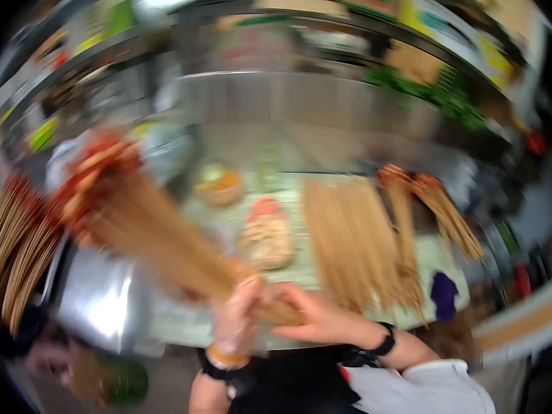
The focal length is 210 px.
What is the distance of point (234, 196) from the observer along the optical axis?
621mm

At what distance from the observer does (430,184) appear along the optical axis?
646 mm

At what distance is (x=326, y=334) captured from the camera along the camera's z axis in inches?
9.54

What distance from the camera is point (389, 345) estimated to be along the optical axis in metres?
0.243

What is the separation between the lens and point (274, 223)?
20.90 inches

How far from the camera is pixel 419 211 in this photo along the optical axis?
2.024ft

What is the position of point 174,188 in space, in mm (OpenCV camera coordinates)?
(-272, -49, 519)

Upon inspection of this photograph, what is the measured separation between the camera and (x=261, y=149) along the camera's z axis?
630mm

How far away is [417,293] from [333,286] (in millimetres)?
250

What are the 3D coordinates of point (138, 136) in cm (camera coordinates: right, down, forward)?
(-37.3, -19.0, 45.8)

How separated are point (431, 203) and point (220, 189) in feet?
2.338

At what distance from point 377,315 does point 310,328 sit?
286mm

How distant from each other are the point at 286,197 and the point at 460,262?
2.105 feet

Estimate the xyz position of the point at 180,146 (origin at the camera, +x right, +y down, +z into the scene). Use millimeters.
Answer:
(-254, -162, 505)

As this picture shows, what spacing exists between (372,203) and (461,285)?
1.368 ft

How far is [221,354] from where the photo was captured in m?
0.226

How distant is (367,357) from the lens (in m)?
0.260
